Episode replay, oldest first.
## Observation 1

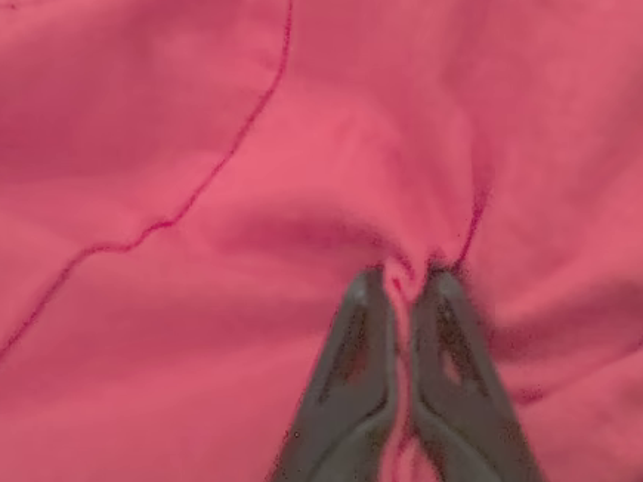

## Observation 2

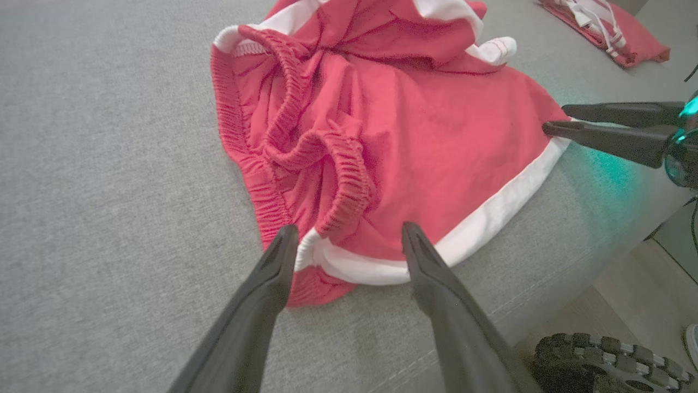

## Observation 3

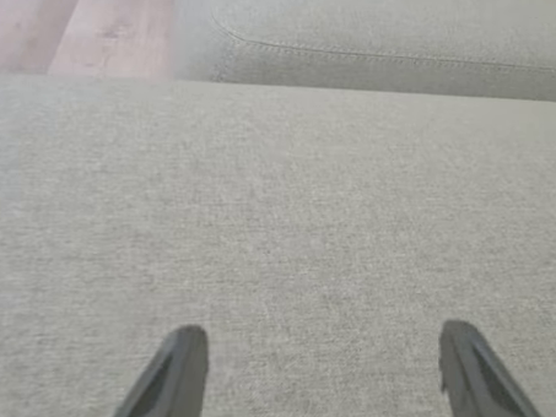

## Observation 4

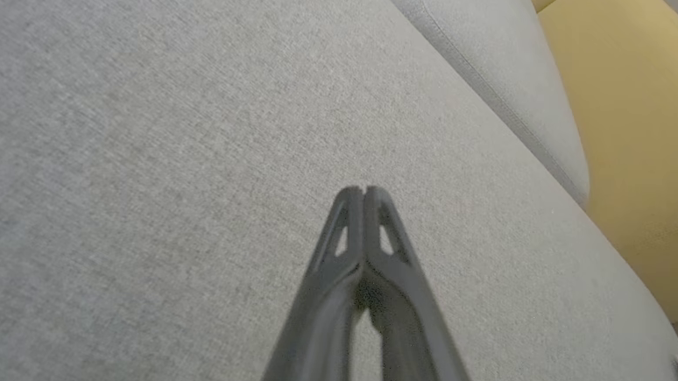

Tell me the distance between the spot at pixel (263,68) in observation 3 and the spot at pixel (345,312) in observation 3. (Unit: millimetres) 426 millimetres.
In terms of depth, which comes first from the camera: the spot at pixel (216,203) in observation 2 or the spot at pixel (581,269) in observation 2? The spot at pixel (216,203) in observation 2.
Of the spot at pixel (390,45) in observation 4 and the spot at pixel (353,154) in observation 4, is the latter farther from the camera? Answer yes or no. No.
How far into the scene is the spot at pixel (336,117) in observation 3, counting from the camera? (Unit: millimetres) 354 millimetres.
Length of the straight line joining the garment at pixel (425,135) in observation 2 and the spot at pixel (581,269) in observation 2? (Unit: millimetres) 163 millimetres.
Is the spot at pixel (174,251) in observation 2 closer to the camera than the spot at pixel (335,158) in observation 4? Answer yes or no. Yes.
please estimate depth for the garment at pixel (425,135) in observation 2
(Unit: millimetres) 182 millimetres.
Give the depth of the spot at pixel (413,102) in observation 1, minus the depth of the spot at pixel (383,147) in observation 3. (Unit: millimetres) -210 millimetres.
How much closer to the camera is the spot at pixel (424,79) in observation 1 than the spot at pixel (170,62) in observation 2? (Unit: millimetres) 90 millimetres.
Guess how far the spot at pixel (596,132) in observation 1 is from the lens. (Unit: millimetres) 97 millimetres.
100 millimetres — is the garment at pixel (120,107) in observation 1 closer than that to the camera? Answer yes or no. No.
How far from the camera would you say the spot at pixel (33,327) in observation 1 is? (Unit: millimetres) 123 millimetres.
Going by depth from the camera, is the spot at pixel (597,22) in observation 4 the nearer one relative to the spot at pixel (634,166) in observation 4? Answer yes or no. No.
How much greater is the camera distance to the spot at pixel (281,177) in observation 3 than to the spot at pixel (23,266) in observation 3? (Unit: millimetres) 66 millimetres.
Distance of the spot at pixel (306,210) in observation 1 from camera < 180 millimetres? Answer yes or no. Yes.
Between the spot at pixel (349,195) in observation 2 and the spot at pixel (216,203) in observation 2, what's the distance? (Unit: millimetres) 87 millimetres.
